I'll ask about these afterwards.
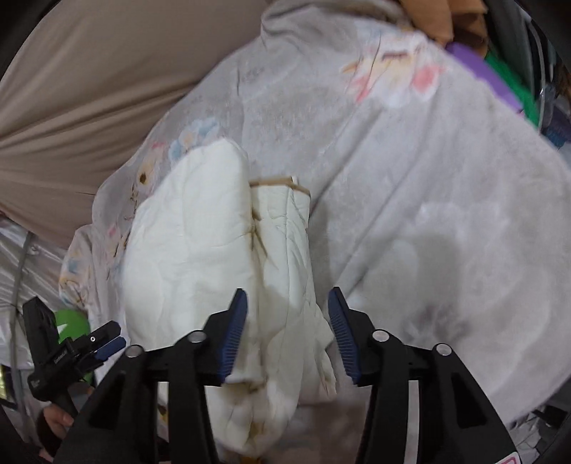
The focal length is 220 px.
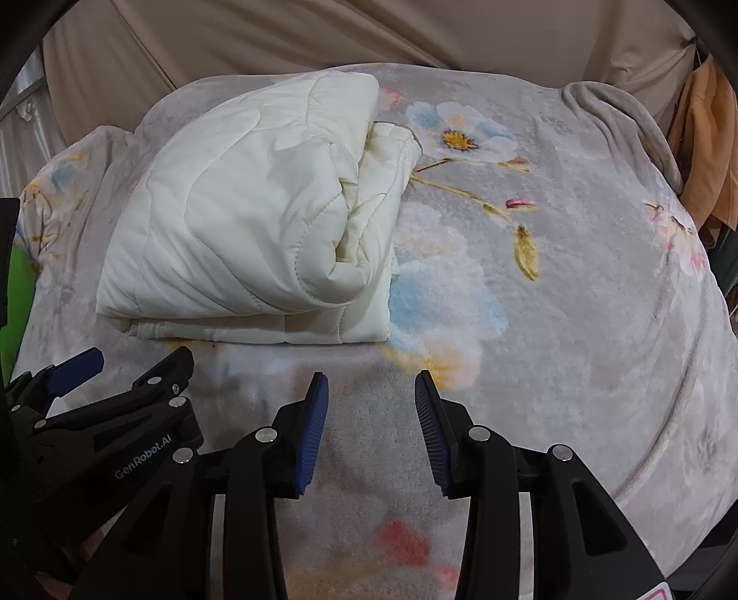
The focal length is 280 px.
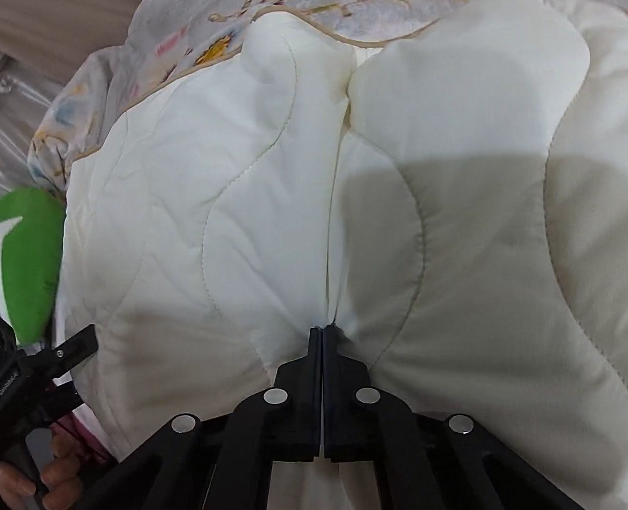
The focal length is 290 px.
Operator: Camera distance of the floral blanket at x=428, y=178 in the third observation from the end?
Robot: 181 mm
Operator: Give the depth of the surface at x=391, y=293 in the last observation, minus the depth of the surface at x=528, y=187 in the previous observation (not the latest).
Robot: -185 mm
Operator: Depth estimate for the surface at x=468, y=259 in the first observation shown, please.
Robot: 142 mm
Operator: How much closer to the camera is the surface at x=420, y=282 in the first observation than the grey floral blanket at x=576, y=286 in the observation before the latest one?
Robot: 60 mm
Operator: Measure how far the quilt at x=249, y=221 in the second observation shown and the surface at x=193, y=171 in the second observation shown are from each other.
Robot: 77 mm
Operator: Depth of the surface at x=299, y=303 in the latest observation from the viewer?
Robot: 128 mm
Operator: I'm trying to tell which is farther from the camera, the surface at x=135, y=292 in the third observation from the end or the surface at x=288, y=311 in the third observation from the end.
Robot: the surface at x=135, y=292 in the third observation from the end
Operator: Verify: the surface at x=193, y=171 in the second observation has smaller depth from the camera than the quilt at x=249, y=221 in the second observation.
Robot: no
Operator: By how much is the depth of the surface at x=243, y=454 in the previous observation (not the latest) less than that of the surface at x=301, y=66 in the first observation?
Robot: 272 mm
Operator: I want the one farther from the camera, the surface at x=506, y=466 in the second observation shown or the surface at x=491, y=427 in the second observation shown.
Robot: the surface at x=491, y=427 in the second observation shown
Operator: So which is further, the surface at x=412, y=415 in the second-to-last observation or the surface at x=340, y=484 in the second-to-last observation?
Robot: the surface at x=412, y=415 in the second-to-last observation
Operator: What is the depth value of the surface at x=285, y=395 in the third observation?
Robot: 76 mm
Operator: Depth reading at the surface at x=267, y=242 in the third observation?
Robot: 137 mm
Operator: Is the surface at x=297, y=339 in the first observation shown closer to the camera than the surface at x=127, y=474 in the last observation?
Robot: no
